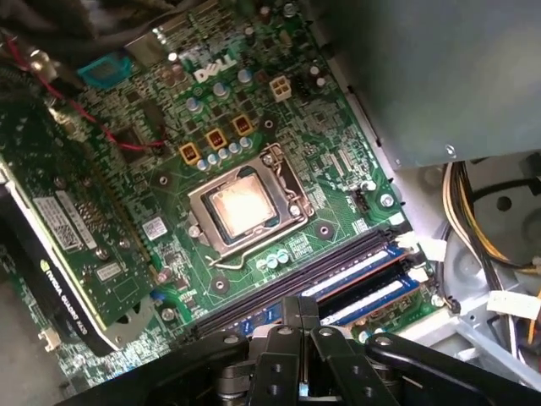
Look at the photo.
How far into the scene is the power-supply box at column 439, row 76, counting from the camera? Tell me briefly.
Estimated at 0.124 m.
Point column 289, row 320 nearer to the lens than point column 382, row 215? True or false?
True
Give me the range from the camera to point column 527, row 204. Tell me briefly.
About 0.219 m from the camera.
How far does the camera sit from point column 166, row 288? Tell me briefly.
Estimated at 0.215 m.
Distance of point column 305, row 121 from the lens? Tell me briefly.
Maybe 0.208 m.
